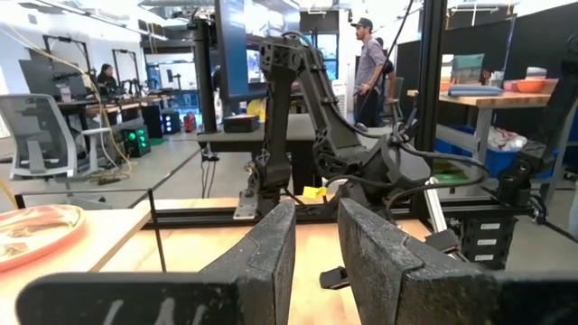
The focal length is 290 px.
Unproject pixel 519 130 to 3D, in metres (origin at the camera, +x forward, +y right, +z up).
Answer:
(2.366, 1.869, 0.286)

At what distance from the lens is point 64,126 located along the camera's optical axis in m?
2.28

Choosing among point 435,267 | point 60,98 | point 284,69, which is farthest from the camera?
point 60,98

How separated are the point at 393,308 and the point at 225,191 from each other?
2903 mm

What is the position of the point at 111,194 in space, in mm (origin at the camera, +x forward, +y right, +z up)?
(2990, -1853, -301)

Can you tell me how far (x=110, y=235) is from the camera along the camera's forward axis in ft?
1.21

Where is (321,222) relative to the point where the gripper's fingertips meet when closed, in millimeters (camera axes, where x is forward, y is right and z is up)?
(584, 60, -116)

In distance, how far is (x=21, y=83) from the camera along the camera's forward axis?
3.39 meters

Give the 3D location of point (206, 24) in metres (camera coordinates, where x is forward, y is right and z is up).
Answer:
(0.985, -0.288, 0.477)

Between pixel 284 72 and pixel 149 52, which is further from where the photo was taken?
pixel 149 52

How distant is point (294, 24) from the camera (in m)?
1.34

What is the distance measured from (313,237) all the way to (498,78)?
2919 mm

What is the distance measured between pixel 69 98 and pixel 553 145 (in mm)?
4252

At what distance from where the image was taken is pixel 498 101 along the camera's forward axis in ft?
6.75

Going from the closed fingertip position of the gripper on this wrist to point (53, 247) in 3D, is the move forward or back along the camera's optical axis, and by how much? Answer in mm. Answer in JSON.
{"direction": "forward", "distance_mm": 219}

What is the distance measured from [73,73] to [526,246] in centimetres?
479.9

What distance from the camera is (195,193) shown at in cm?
286.4

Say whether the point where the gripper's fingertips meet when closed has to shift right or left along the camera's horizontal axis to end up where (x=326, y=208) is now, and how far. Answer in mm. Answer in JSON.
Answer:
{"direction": "right", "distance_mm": 73}

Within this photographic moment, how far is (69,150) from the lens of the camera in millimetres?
2301

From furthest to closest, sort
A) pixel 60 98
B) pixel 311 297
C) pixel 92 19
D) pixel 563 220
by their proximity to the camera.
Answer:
pixel 92 19 → pixel 60 98 → pixel 563 220 → pixel 311 297

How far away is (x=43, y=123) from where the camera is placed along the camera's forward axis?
7.303ft

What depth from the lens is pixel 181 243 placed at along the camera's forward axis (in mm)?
625

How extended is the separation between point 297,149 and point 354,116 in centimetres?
218.0

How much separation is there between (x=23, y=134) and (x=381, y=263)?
117.52 inches

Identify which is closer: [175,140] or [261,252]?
[261,252]

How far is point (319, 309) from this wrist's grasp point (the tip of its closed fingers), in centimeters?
38.1
